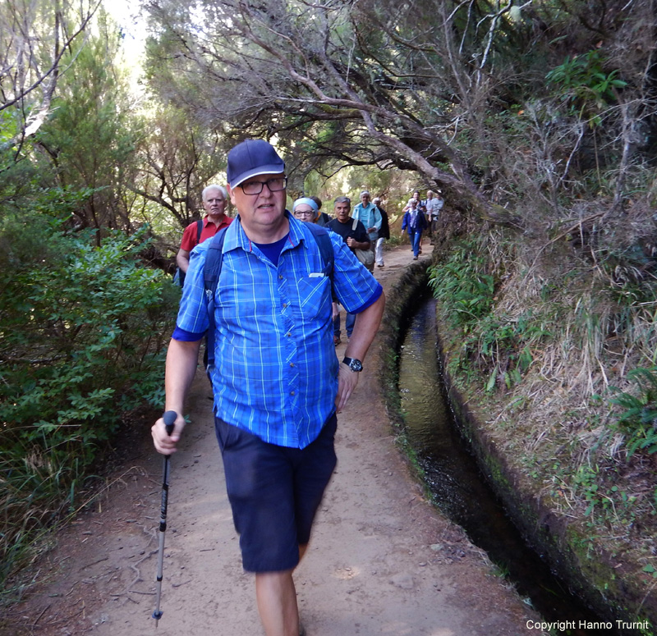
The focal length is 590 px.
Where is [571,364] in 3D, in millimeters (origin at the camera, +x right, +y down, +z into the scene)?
(2071, 399, 5016)

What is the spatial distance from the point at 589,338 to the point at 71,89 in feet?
21.9

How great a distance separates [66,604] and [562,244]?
177 inches

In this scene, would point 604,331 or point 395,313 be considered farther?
point 395,313

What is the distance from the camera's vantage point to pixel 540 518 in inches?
165

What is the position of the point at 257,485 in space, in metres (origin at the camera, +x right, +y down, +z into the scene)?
(-0.27, 0.64, 2.23)

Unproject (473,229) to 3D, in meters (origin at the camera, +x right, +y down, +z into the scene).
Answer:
(2.19, -1.34, 8.88)

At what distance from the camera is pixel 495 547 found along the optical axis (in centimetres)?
436

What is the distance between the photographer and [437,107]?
806 centimetres

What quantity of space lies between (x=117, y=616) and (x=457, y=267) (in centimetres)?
666

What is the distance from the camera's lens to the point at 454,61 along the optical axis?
6.78m

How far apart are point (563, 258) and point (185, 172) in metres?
7.50

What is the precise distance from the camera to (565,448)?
14.7 feet

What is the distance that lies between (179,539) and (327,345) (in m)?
2.21

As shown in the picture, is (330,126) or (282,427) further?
(330,126)

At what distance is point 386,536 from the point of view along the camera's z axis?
12.5 ft

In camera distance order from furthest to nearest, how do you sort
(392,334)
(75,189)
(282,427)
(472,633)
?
(392,334)
(75,189)
(472,633)
(282,427)

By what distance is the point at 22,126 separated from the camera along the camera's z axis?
4324mm

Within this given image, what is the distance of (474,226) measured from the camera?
879cm

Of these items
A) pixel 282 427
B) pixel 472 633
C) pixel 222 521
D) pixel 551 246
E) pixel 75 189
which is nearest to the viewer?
pixel 282 427

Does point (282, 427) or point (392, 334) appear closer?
point (282, 427)

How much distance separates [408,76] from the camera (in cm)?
802

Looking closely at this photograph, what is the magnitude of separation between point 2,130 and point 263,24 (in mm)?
3819
